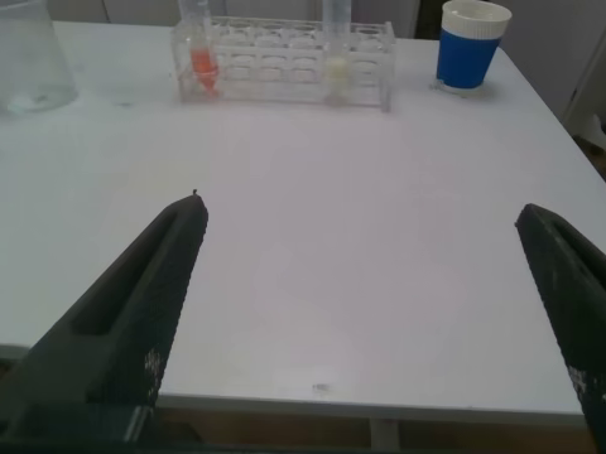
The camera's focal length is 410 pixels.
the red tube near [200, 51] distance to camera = 45 cm
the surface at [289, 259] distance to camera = 30 cm
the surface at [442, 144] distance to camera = 42 cm
